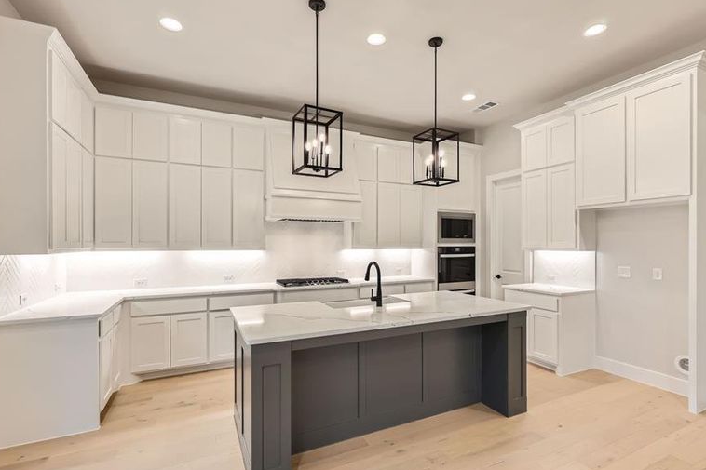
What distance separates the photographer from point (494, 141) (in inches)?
221

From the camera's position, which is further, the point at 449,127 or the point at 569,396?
the point at 449,127

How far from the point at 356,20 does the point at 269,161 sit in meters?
2.04

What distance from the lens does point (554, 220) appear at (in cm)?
427

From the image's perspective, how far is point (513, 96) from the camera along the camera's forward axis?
15.0 ft

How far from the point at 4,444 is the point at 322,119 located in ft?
13.8

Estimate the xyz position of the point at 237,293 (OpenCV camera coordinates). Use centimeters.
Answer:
(-130, 66, 424)

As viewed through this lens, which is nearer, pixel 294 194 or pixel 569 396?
pixel 569 396

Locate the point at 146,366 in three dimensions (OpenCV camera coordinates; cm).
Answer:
(-211, 135, 389)

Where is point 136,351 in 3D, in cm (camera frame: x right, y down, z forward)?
(-219, 119, 386)

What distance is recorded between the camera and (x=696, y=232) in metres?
3.00

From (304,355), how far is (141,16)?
9.58 ft

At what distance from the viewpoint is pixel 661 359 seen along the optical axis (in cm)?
357

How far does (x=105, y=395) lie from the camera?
3.20 m

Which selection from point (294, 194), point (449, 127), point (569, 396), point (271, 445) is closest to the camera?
point (271, 445)

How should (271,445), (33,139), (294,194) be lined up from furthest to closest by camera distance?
(294,194) → (33,139) → (271,445)

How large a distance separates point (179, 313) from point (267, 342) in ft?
7.65

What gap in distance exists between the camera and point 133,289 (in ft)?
14.1

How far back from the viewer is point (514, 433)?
2757 mm

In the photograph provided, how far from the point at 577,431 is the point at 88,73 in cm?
566

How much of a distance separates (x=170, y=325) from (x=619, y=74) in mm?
5448

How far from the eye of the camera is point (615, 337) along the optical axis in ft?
13.1
